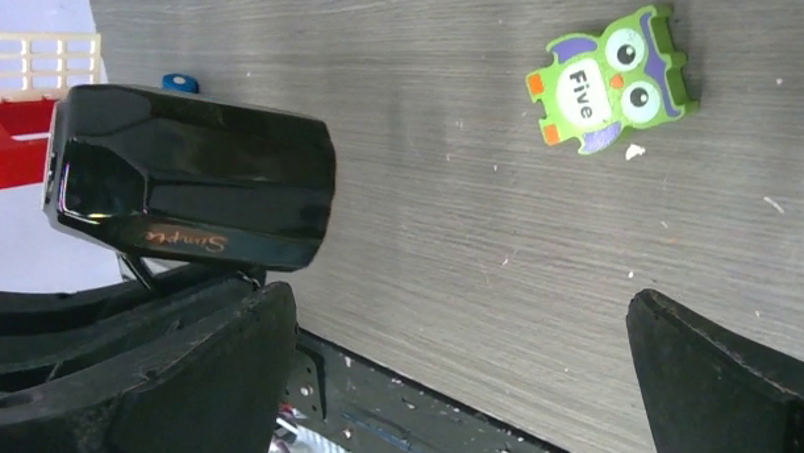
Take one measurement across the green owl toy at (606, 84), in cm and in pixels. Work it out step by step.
Real size ≈ 6.6 cm
Opposite edges: (543, 107), (684, 56)
Size in the image = √((684 − 543)² + (107 − 56)²) = 150 px
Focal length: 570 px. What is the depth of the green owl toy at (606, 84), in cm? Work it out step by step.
Distance from the camera = focal length × real size ÷ size in the image = 570 × 6.6 ÷ 150 = 25.1 cm
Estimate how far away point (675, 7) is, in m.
0.242
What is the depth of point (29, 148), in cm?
38.9
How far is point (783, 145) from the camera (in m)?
0.232
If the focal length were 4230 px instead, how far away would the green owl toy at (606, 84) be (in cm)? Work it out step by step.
Distance from the camera = focal length × real size ÷ size in the image = 4230 × 6.6 ÷ 150 = 186.1 cm
